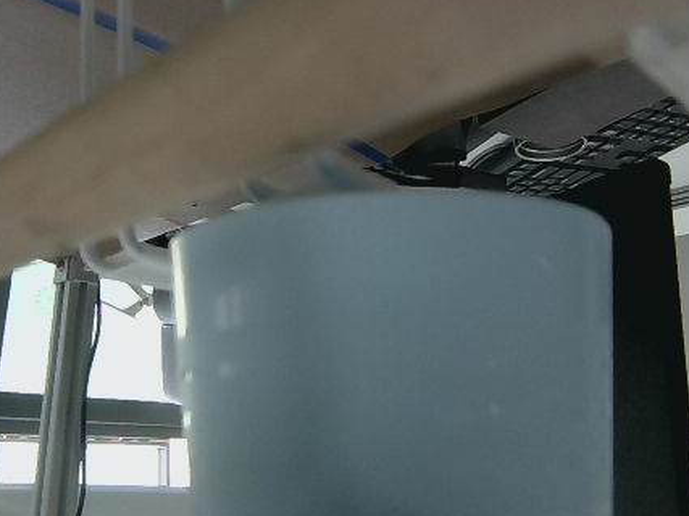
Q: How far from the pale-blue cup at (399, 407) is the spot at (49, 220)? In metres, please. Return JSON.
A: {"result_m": 0.052}
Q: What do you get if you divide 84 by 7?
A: 84 divided by 7 is 12.
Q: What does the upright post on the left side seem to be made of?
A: It looks like it is made of metal.
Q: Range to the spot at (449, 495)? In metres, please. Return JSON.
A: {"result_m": 0.105}
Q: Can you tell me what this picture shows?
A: A close-up of a smooth, pale blue-grey container indoors, with a blurry tan bar across the top, a grey post and bright windows on the left, and a black panel and dark grid on the right.
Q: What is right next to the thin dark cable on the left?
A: A grey upright post.
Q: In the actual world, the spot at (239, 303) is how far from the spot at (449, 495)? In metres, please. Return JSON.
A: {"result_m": 0.040}
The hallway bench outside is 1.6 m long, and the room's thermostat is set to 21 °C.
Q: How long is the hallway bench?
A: The hallway bench is 1.6 m long.
